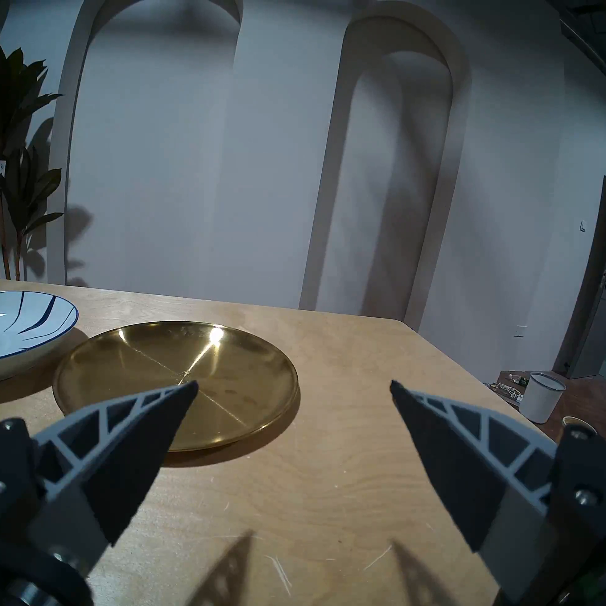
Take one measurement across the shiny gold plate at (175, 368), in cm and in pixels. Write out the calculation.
Real size: about 21.5 cm
Edges: (52, 390), (300, 390)
Size in the image = 300 - 52 = 248 px
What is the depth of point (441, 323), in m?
1.89
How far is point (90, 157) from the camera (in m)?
1.39
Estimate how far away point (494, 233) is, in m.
1.78
